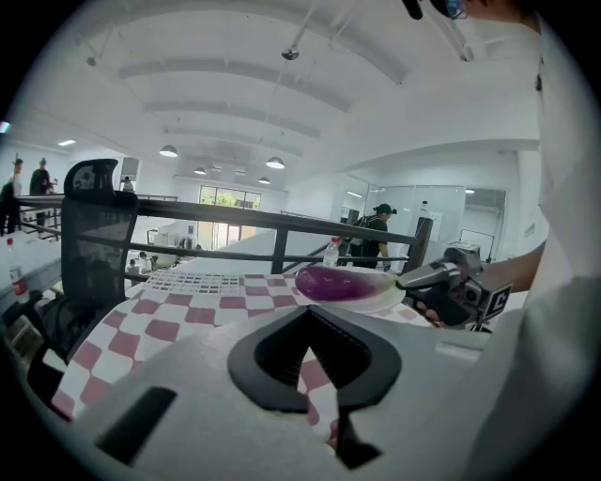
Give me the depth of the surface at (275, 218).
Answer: about 0.72 m
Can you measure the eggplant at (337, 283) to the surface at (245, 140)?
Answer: about 5.77 m
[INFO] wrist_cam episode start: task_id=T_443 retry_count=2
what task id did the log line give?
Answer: Task id T_443
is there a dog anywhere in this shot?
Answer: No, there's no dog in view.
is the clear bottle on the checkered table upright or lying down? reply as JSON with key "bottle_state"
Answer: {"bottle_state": "upright"}
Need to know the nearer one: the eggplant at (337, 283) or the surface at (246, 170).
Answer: the eggplant at (337, 283)
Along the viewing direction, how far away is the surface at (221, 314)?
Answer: about 0.37 m
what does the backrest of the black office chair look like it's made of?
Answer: The chair's backrest looks like it's made of black mesh.
